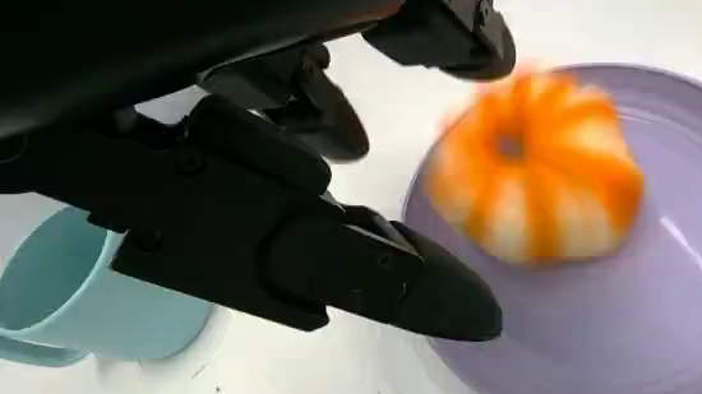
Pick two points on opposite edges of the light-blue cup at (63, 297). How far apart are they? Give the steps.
Actual span ≈ 10.1 cm
Endpoints: (11, 257), (142, 358)
Span in the image = √((142 − 11)² + (358 − 257)²) = 165 px
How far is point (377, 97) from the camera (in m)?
0.390
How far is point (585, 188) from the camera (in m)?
0.220
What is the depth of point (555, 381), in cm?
23.1
